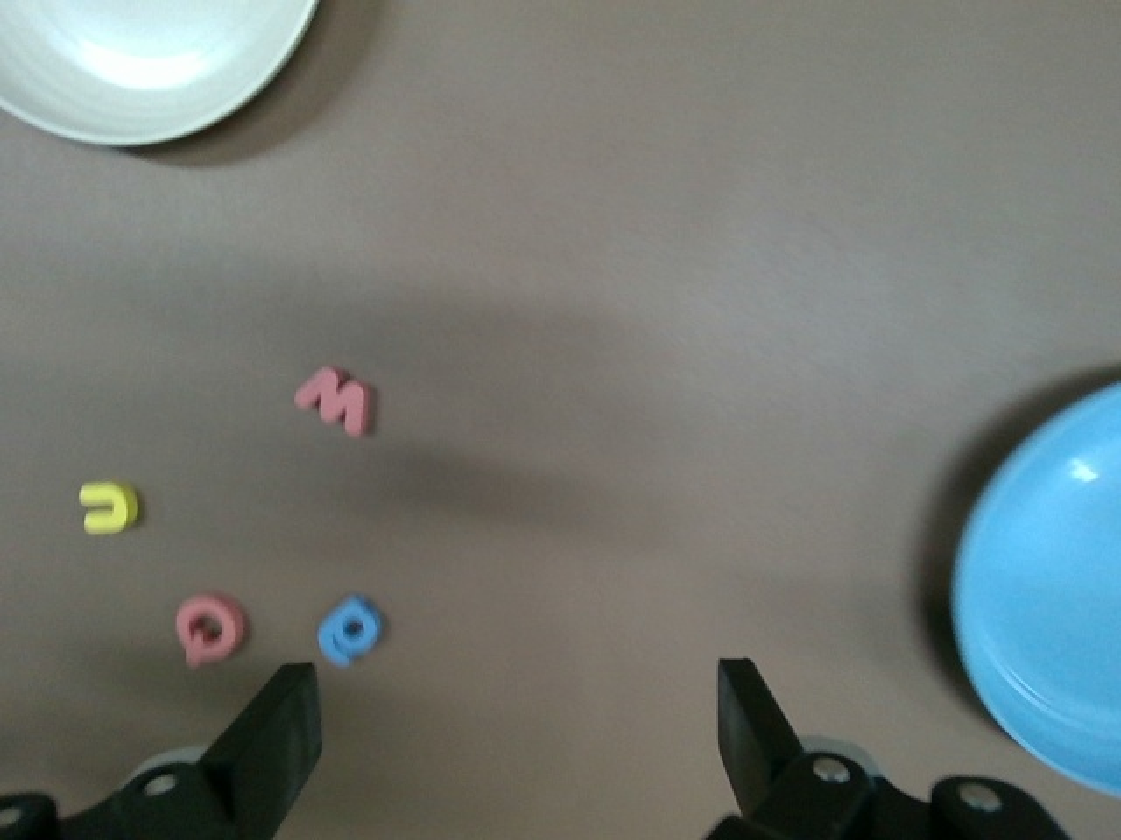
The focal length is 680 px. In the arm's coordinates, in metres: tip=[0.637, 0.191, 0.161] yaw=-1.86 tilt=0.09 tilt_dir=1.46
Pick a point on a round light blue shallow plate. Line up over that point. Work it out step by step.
Round light blue shallow plate: at (1037, 573)
Where the gripper would land: (570, 500)
Gap right in the picture: about 0.218 m
Gap up in the picture: about -0.033 m
Picture right, in the arm's axes = (cos(yaw), sin(yaw)) = (cos(-1.86), sin(-1.86)) = (-0.285, -0.958)
Picture up, in the arm's axes = (-sin(yaw), cos(yaw)) = (0.958, -0.285)
Move = gap right * picture right + gap up * picture up = 0.218 * (-0.285, -0.958) + (-0.033) * (0.958, -0.285) = (-0.094, -0.199) m
New position = tip + move = (0.637, 0.191) + (-0.094, -0.199) = (0.543, -0.008) m
Distance to move = sqrt((-0.094)^2 + (-0.199)^2) = 0.220 m
Lined up before the move (within 0.02 m)? 0.220 >= 0.02, so no
